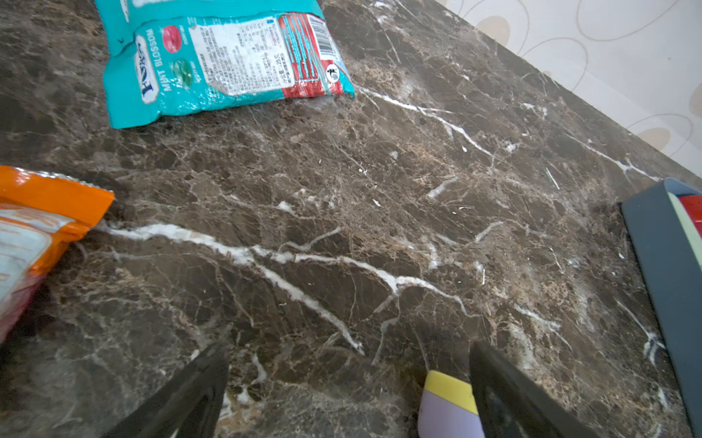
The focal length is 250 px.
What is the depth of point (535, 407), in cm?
6.4
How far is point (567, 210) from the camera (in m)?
0.263
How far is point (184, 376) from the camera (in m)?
0.075
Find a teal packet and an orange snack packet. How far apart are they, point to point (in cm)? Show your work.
Teal packet: at (208, 58), depth: about 16.2 cm
Orange snack packet: at (57, 195), depth: about 11.7 cm
Offset across the image: about 10.0 cm
Depth offset = 16.2 - 11.7 = 4.5 cm
Total distance = sqrt(offset across the image^2 + depth offset^2) = sqrt(10.0^2 + 4.5^2) = 11.0 cm
